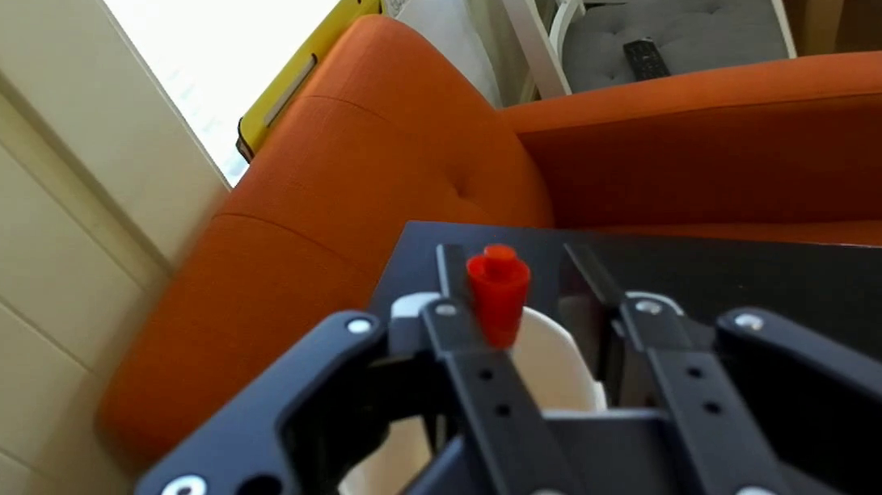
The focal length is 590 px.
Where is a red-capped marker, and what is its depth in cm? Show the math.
Position in the image: (500, 274)
Edge pixels: (493, 245), (512, 344)
Size in the image = √((512 − 493)² + (344 − 245)²) = 101 px
Actual size ≈ 2.5 cm
Depth = focal length × actual size ÷ size in the image = 590 × 2.5 ÷ 101 = 14.6 cm
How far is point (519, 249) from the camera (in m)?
0.374
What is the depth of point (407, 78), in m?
0.708
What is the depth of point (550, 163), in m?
0.874
